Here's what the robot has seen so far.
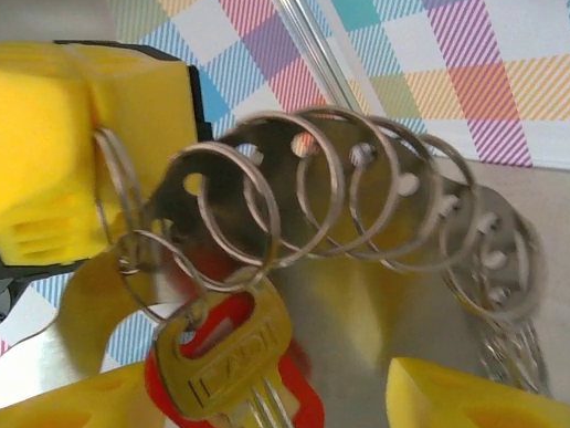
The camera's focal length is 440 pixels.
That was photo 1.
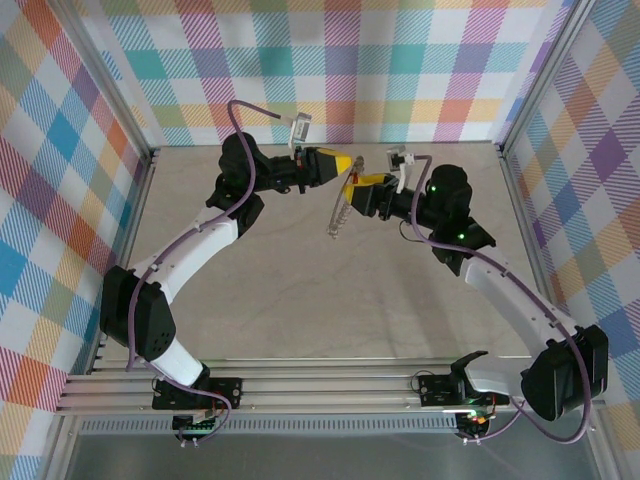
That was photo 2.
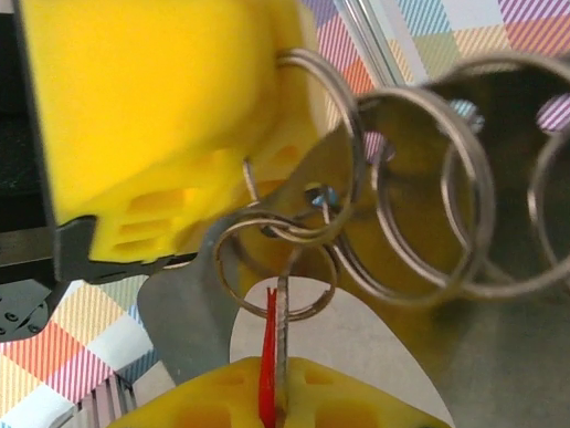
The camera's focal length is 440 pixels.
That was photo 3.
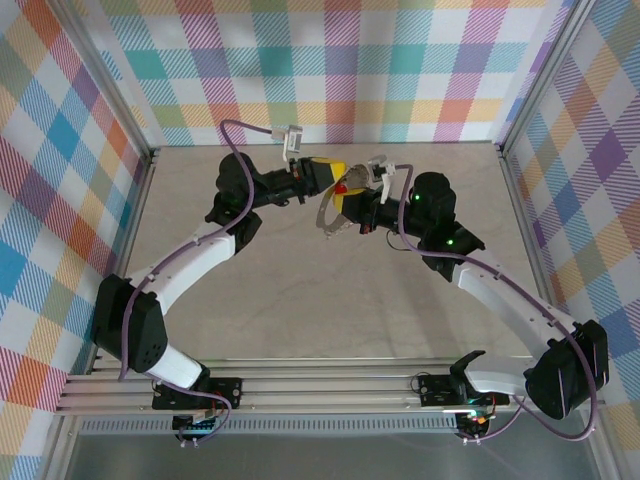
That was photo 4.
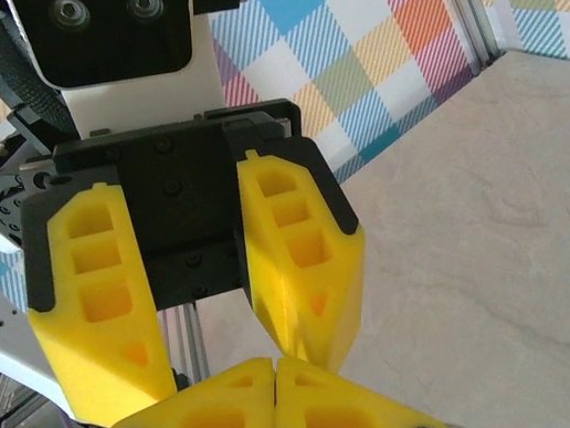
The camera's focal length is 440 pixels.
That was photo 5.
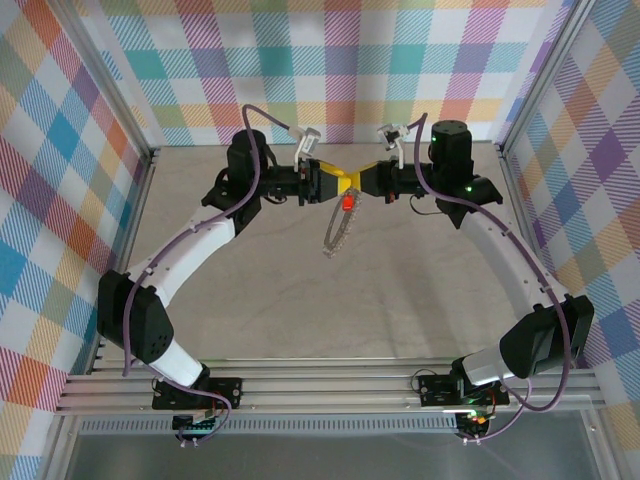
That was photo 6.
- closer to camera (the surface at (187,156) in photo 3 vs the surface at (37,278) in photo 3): The surface at (187,156) in photo 3
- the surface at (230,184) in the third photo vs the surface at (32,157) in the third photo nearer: The surface at (230,184) in the third photo
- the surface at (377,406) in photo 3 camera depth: 7.0 cm
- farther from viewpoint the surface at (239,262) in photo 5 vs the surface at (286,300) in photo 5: The surface at (239,262) in photo 5
